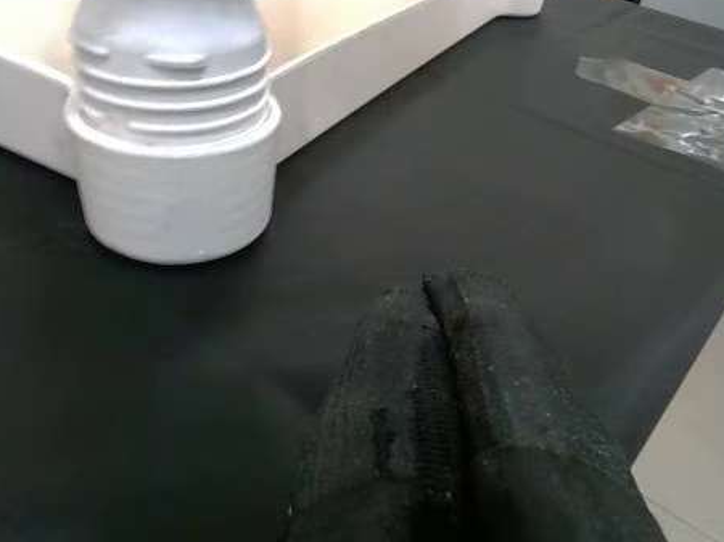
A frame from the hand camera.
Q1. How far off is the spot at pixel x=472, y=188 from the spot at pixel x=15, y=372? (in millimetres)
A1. distance from the spot at pixel x=15, y=372 to the spot at pixel x=472, y=188 is roughly 192 mm

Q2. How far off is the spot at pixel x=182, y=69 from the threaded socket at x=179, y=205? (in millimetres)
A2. distance from the threaded socket at x=179, y=205 to the spot at pixel x=182, y=69 is roughly 43 mm

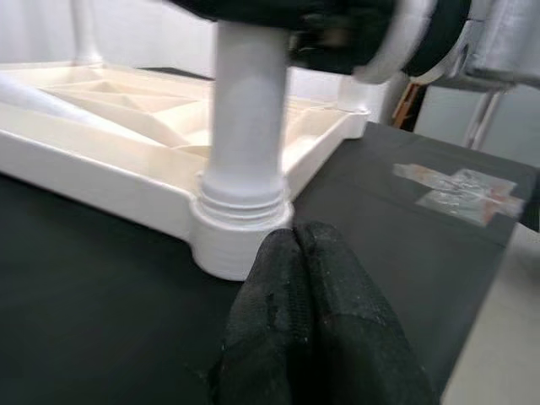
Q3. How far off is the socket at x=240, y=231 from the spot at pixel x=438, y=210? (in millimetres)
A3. distance from the spot at pixel x=438, y=210 to the socket at x=240, y=231 is roughly 244 mm

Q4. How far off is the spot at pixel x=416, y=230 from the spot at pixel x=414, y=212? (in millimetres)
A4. distance from the spot at pixel x=414, y=212 to the spot at pixel x=416, y=230 is roughly 38 mm

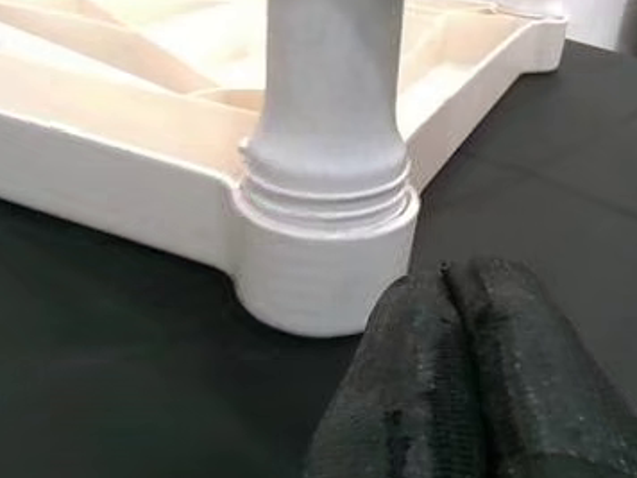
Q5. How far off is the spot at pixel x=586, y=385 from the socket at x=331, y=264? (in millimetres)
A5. distance from the socket at x=331, y=264 to the spot at pixel x=586, y=385 is roughly 159 mm

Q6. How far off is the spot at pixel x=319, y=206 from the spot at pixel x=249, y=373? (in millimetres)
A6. distance from the spot at pixel x=249, y=373 to the spot at pixel x=319, y=206 is roughly 59 mm

